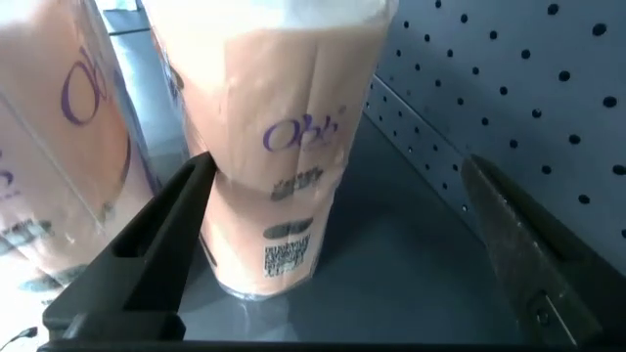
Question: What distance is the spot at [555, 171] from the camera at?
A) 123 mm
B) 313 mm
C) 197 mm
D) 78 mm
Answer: C

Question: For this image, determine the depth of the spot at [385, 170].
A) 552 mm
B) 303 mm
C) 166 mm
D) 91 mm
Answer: B

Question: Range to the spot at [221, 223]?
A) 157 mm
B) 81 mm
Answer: A

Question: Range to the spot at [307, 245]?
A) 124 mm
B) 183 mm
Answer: B

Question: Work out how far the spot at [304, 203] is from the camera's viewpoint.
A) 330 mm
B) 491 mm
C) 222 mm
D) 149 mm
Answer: D

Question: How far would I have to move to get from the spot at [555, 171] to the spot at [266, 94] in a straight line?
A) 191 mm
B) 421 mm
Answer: A

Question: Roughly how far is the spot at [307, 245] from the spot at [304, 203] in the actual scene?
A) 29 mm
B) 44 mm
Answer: B

